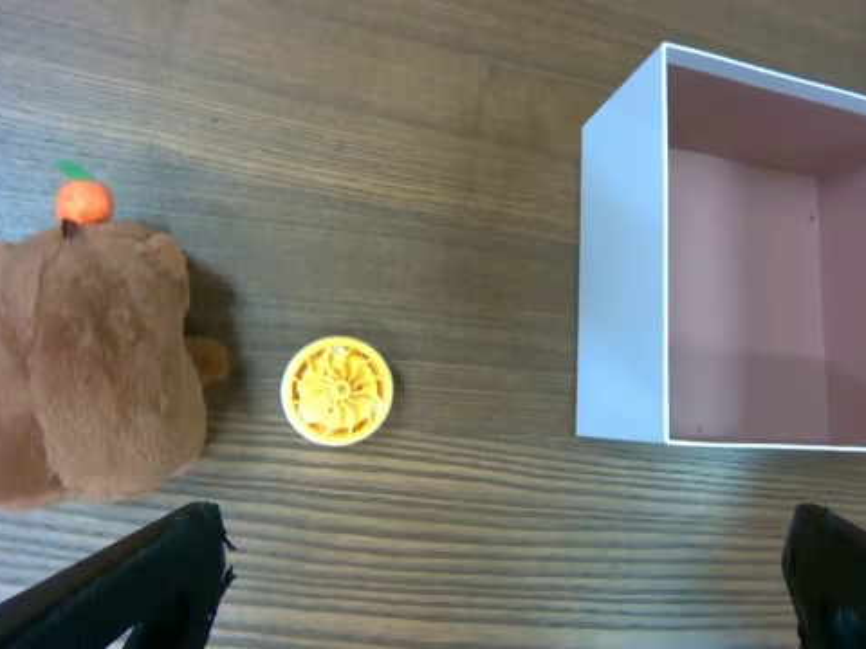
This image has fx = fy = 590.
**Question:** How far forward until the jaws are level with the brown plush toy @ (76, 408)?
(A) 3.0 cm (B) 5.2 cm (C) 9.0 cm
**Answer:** (C)

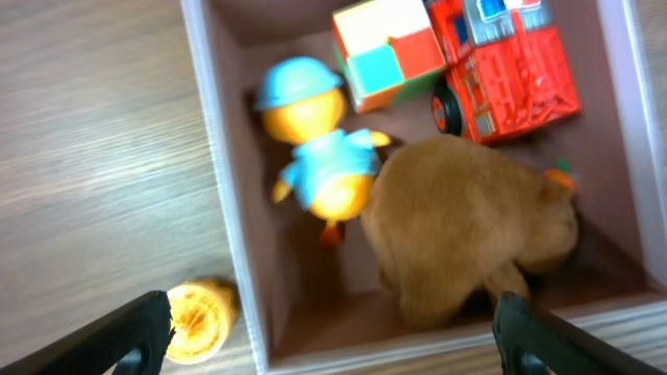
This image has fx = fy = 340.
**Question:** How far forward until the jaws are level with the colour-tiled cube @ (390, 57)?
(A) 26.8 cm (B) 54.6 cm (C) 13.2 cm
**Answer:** (C)

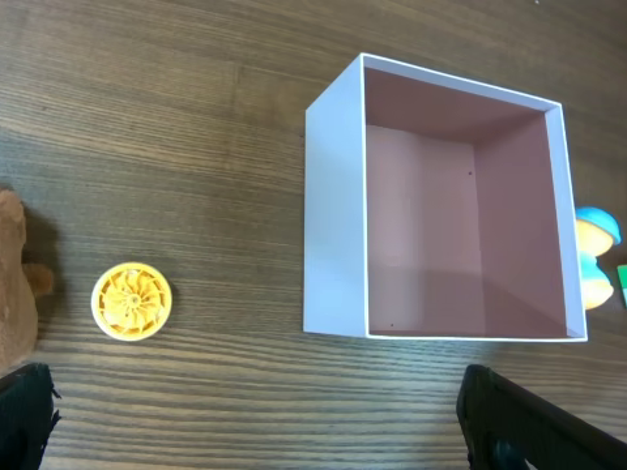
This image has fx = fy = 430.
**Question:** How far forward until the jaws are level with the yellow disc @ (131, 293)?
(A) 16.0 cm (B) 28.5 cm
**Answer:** (A)

